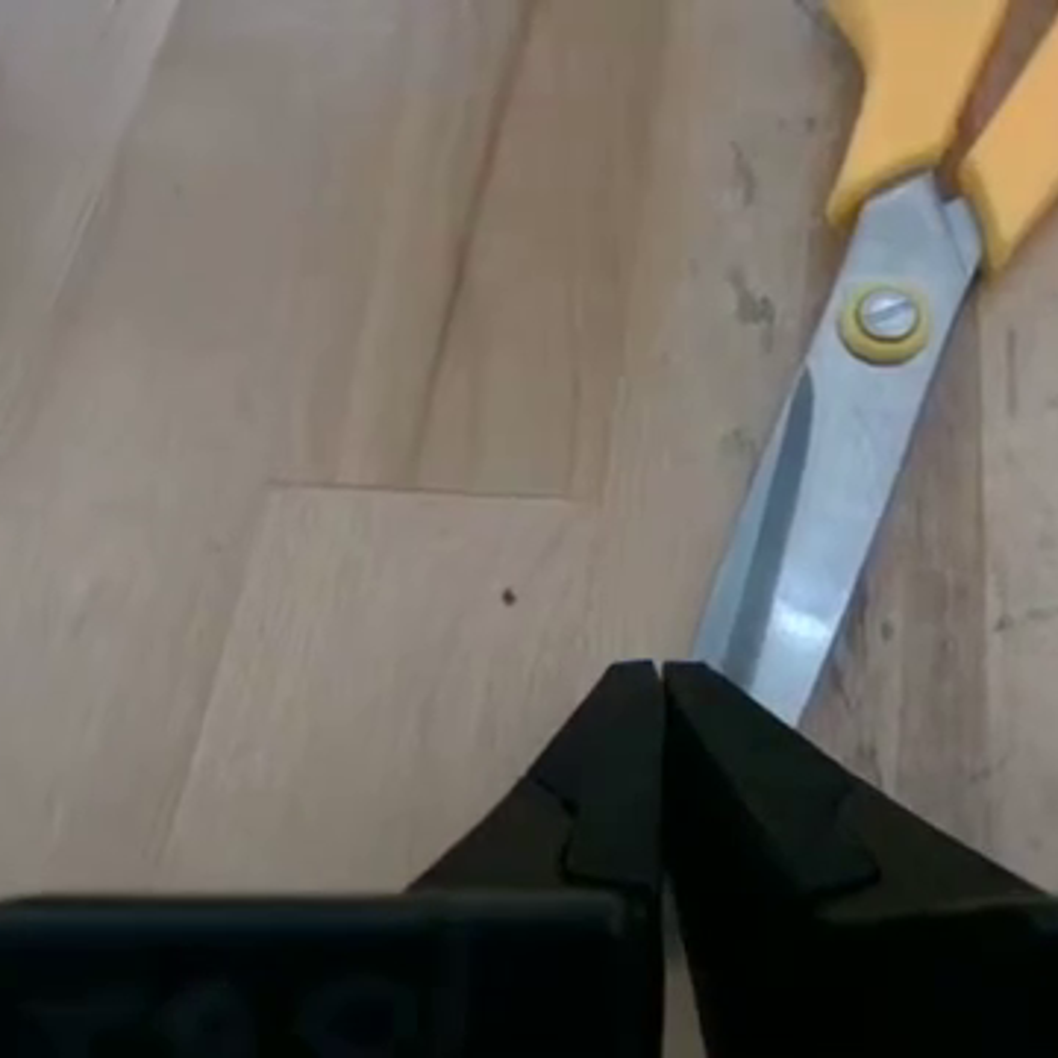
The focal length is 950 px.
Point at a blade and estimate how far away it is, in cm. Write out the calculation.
Position in the image: (815, 504)
Endpoints: (780, 418), (900, 465)
Apparent size = sqrt((900 - 780)^2 + (465 - 418)^2) = 129 px
Real size ≈ 1.5 cm
Depth = focal length * real size / apparent size = 950 * 1.5 / 129 = 11.0 cm
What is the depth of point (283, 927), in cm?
3.4
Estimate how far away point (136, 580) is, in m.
0.127
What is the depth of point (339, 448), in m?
0.130
